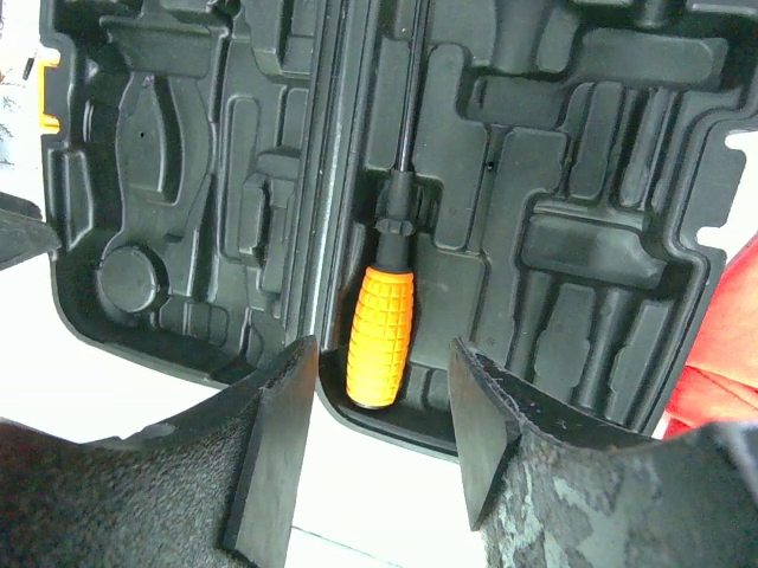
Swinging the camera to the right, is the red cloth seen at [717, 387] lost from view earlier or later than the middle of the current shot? later
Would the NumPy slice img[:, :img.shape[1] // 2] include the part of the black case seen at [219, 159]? yes
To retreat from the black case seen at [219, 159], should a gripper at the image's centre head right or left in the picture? right
